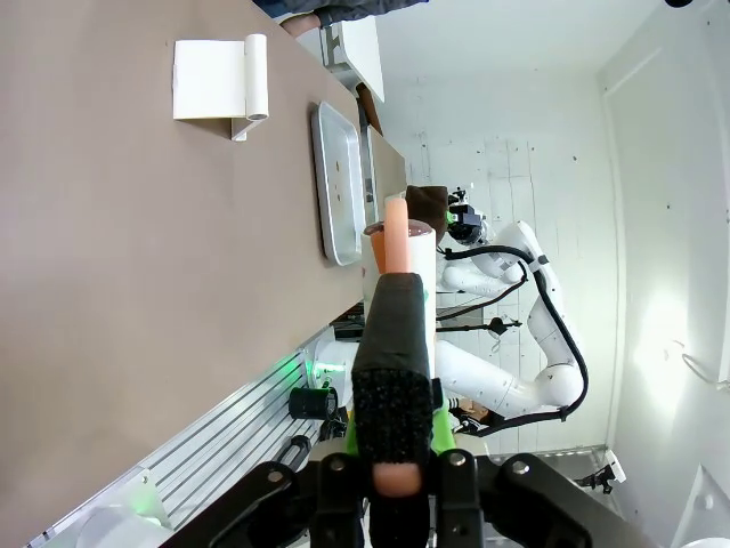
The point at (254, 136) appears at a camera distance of 0.59 metres.
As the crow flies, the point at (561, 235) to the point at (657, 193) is 1.12 metres.
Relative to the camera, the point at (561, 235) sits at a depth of 3.54 metres.
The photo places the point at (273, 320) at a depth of 0.62 metres.
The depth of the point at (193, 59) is 0.40 metres.
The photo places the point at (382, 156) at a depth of 2.42 metres.
